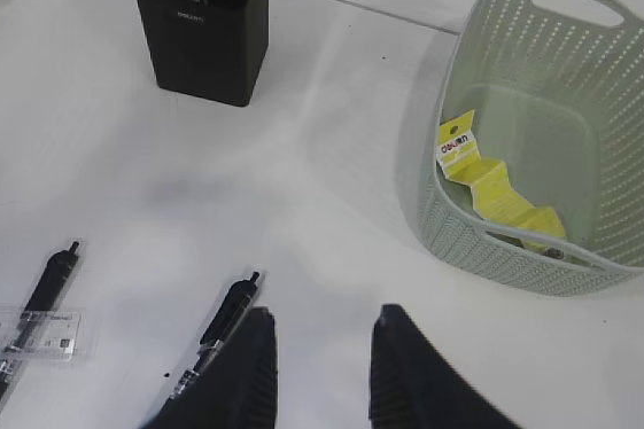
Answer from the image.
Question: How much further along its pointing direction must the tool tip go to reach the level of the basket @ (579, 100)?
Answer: The basket @ (579, 100): 355 mm.

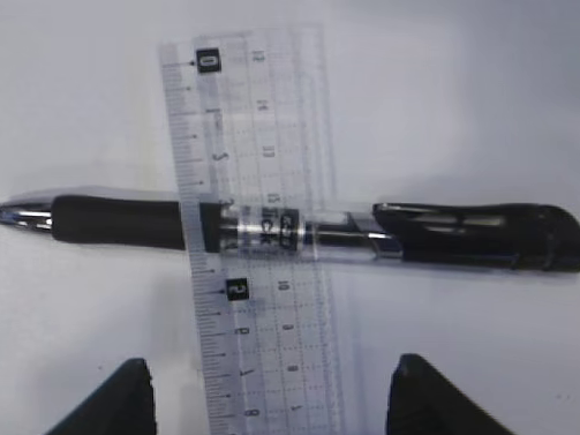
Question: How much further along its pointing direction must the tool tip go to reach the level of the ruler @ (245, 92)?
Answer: The ruler @ (245, 92): 32 mm.

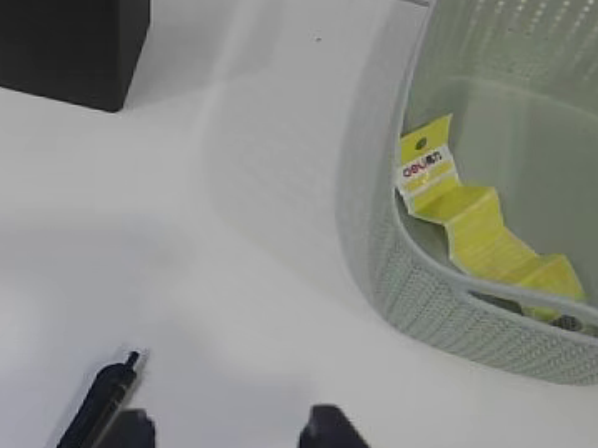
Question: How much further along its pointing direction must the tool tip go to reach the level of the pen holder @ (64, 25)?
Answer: The pen holder @ (64, 25): 308 mm.

